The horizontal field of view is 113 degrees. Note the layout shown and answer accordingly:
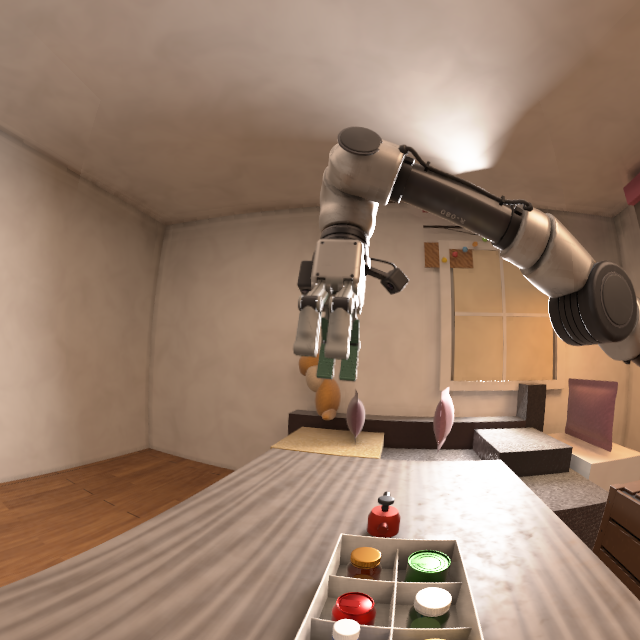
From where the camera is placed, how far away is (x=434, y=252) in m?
2.632

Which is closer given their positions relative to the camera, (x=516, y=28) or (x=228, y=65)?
(x=516, y=28)

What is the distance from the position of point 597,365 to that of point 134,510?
394.5cm

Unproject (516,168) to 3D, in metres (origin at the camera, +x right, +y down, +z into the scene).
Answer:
(1.499, -1.156, 1.975)

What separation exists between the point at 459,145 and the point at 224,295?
8.122ft

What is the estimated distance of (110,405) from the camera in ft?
8.715

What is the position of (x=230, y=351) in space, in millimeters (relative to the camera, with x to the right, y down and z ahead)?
(-860, 303, 3032)

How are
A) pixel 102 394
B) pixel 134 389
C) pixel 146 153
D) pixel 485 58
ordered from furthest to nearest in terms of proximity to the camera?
pixel 134 389 > pixel 102 394 > pixel 146 153 > pixel 485 58

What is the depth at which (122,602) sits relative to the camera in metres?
0.269

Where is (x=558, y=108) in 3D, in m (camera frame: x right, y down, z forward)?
(1.406, -1.247, 1.255)

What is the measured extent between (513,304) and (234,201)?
271.4cm

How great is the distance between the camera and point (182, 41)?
3.510ft

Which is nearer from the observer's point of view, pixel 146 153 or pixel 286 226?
pixel 146 153

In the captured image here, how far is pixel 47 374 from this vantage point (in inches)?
77.48

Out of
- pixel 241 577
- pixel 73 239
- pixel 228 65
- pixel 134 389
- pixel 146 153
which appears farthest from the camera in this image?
pixel 134 389

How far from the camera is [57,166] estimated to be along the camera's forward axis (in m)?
1.890

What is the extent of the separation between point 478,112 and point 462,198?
5.835 feet

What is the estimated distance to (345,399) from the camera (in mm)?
2718

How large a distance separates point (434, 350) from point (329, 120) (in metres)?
1.935

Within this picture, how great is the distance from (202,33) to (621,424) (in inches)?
168.28

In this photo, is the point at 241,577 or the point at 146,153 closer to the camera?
the point at 241,577

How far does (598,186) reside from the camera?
1.866m

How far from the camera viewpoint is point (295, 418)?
251.4cm
